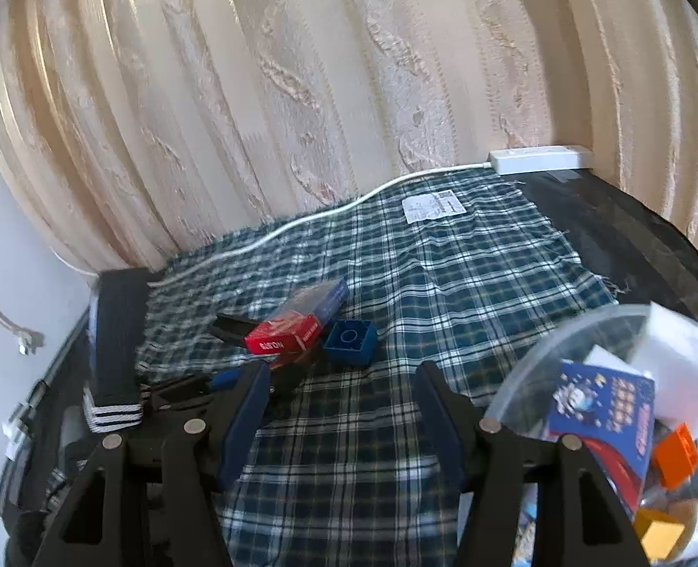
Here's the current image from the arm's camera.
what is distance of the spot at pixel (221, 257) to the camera 48.2 centimetres.
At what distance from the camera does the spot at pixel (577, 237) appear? Estimated at 24.9 centimetres.
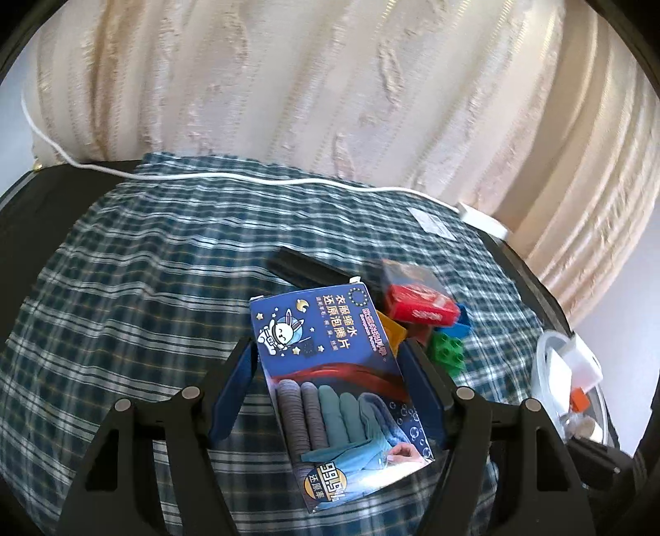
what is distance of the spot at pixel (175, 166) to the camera 32.3 centimetres.
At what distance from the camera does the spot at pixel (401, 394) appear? Estimated at 9.9 centimetres.
